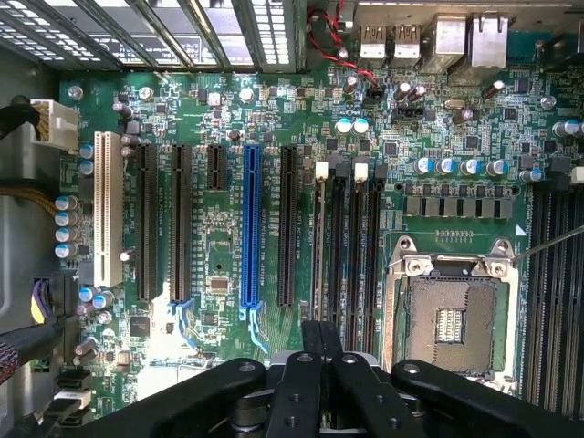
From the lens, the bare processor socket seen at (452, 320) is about 20.6 cm away.
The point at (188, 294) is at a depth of 20.9 cm.
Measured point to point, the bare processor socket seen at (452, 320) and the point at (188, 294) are 15.4 cm apart.
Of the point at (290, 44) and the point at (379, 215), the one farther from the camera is the point at (379, 215).
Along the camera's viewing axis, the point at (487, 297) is 20.5 cm out.
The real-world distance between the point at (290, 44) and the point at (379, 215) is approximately 10.1 cm.
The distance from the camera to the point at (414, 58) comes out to 18.7 cm.
